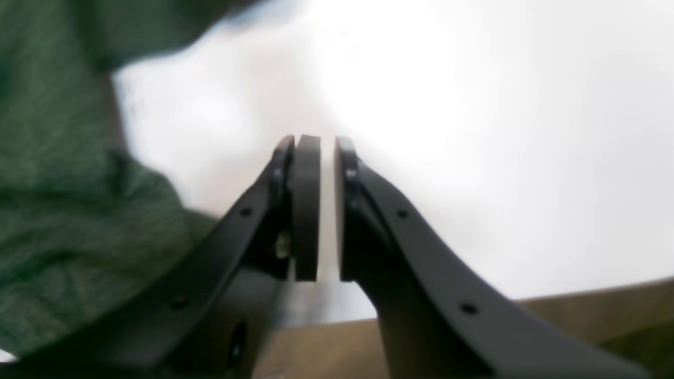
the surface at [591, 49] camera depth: 143 millimetres.
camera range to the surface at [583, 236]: 176 millimetres.
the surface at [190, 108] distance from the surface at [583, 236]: 200 millimetres.
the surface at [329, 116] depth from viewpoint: 140 millimetres.
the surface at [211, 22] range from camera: 124 millimetres.
